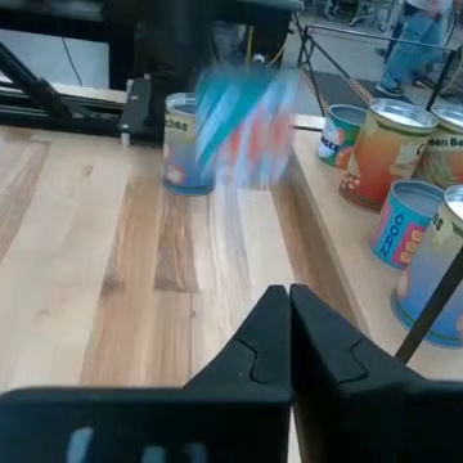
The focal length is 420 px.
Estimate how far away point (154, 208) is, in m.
0.462
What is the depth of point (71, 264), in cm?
37.4
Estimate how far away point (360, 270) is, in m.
0.363
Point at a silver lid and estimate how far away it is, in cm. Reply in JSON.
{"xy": [452, 113], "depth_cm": 43.5}
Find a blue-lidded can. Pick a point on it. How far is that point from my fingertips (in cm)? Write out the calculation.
Where the fingertips would meet: at (281, 306), depth ≈ 10.9 cm
Blue-lidded can: at (414, 198), depth ≈ 36.6 cm
Ahead = object depth − fingertip depth = 36.6 − 10.9 = 25.7 cm
Right of the fingertips ≈ 14.2 cm
Down from the fingertips ≈ -5.1 cm
Distance = √(ahead² + right² + down²) = √(25.7² + 14.2² + (-5.1)²) = 29.8 cm
